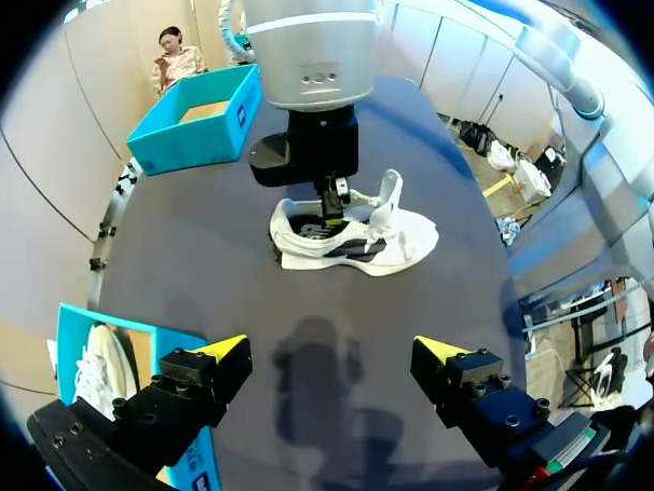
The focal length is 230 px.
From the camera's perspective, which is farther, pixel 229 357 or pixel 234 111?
pixel 234 111

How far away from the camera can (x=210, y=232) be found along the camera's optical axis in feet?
1.355

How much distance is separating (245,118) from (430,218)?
21.04 inches

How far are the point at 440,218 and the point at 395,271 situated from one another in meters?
0.187

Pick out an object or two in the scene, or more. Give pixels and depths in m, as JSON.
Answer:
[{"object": "shoe", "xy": [362, 235], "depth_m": 0.317}]

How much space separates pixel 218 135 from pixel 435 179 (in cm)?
52.7

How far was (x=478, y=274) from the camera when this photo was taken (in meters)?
0.401

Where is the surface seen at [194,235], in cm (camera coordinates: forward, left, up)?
(40.8, 26.8, 2.2)

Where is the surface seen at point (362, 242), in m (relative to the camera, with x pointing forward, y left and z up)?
(0.329, -0.051, 0.005)

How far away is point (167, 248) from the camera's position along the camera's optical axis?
0.391 metres

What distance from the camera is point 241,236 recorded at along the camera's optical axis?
1.351 feet

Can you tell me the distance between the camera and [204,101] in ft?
2.080

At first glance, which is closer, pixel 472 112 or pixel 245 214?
pixel 245 214

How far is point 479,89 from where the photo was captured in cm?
151.1

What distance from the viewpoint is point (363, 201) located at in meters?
0.340

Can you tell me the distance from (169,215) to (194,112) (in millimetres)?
473

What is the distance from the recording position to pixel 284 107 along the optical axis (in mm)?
153

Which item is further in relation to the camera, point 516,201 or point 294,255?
point 516,201
